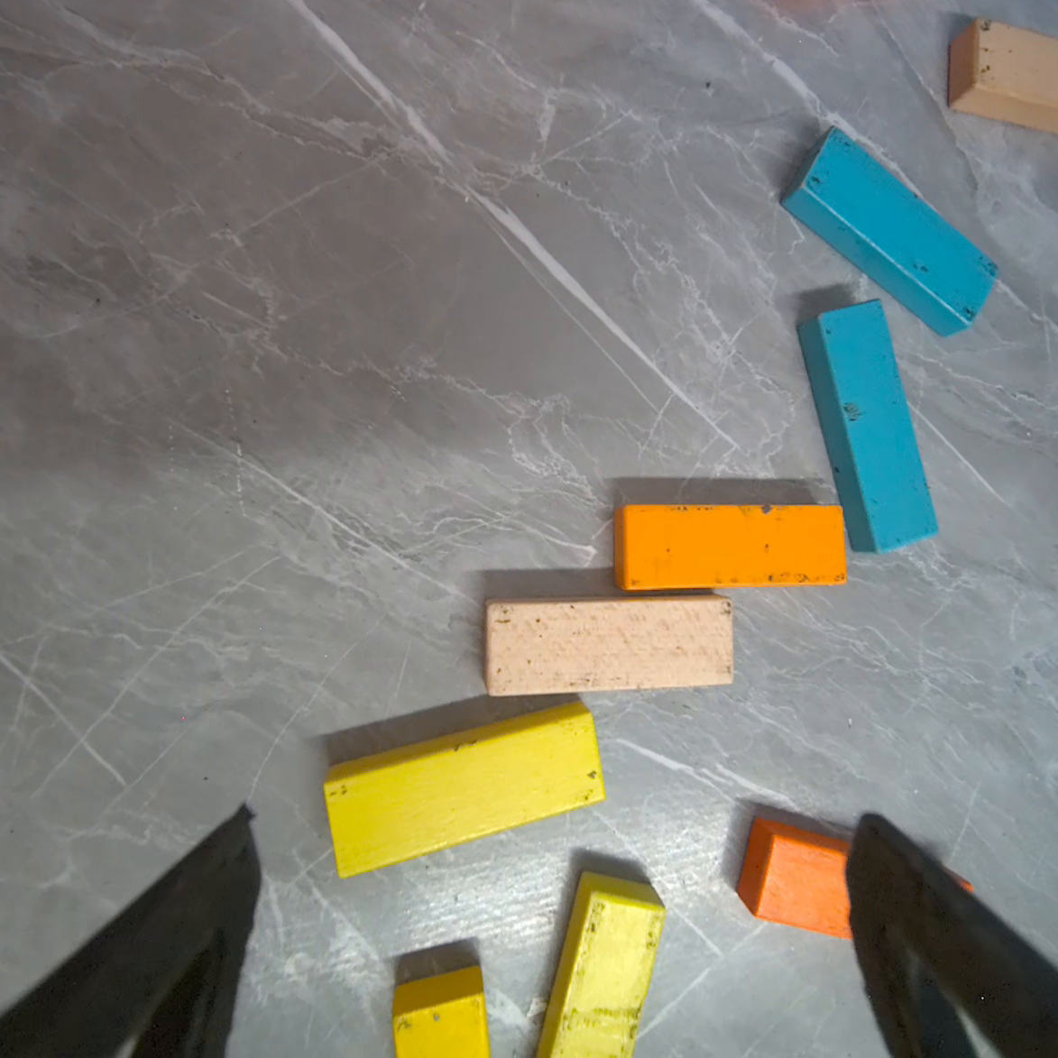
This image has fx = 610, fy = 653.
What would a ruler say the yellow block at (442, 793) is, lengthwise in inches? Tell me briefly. It comes to about 3.4 inches.
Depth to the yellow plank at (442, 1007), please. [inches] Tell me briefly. Roughly 7.6 inches from the viewpoint.
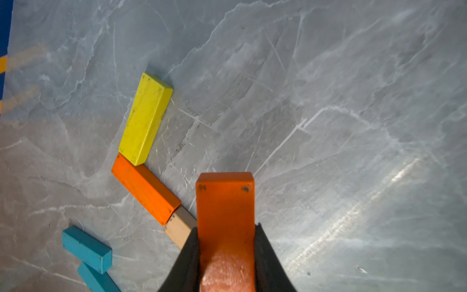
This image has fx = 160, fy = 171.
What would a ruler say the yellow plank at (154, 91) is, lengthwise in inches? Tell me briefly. It comes to about 3.6 inches.
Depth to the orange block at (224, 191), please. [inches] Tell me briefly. Roughly 3.3 inches from the viewpoint.
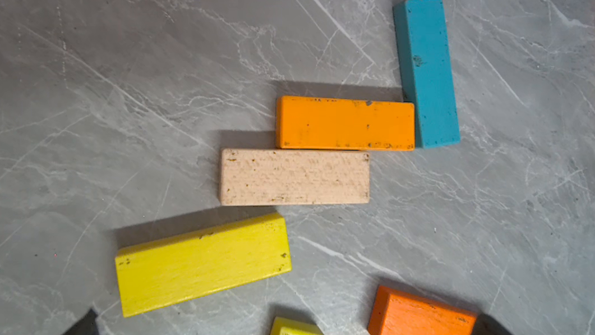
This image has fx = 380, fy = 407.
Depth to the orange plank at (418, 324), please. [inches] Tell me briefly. Roughly 9.1 inches from the viewpoint.
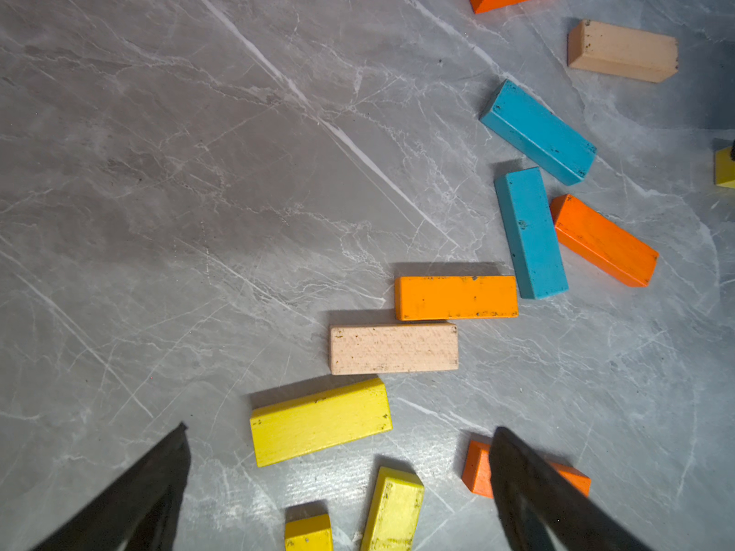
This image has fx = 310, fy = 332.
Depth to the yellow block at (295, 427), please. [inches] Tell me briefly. Roughly 7.6 inches from the viewpoint.
